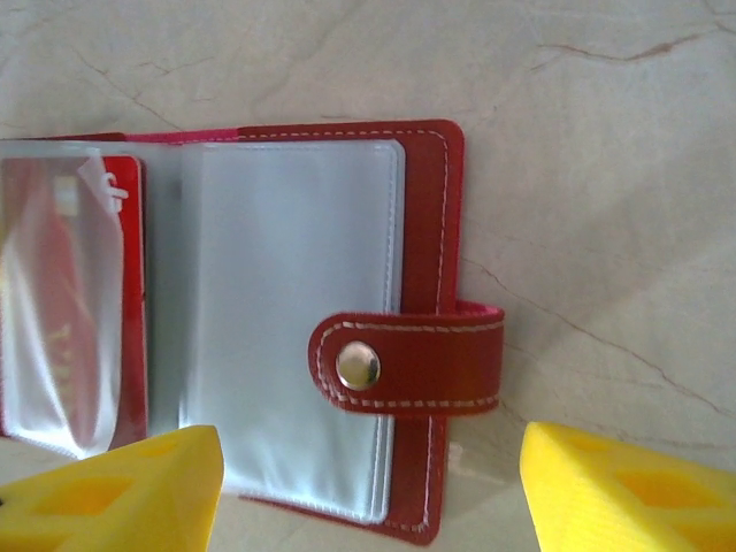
**Give the two-axis move, ignoring depth, that centers the gripper on the holder near column 427, row 230.
A: right by 1.3 cm and up by 3.6 cm
B: right by 1.3 cm and down by 3.6 cm**
A: right by 1.3 cm and up by 3.6 cm

**How much farther forward along the gripper's pointing direction is the holder near column 427, row 230 than the fingertips?
A: 3.1 cm
B: 1.1 cm
C: 5.3 cm
D: 1.9 cm**
A: 3.1 cm

